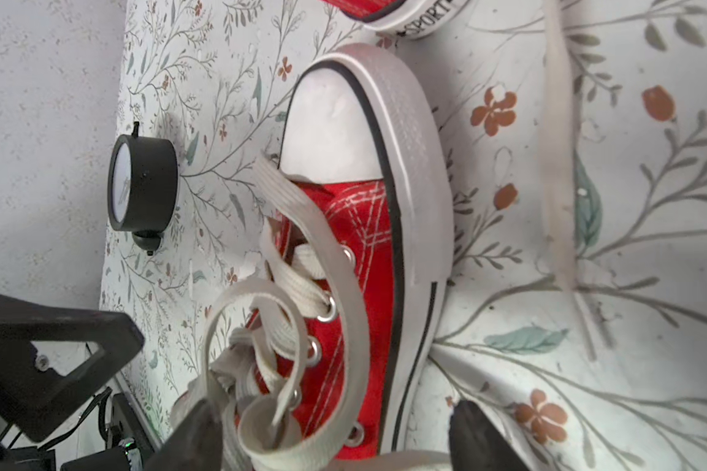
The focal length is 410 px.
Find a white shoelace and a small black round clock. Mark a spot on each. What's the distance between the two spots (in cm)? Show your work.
White shoelace: pixel (559, 110), depth ≈ 13.2 cm
Small black round clock: pixel (142, 166), depth ≈ 36.3 cm
Gap in the image plane ≈ 24.2 cm
Depth gap = 36.3 − 13.2 = 23.1 cm
Straight-line distance = √(gap in the image plane² + depth gap²) = √(24.2² + 23.1²) = 33.5 cm
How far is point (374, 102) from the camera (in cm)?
13.9
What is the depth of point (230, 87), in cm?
31.4
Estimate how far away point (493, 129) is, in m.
0.149
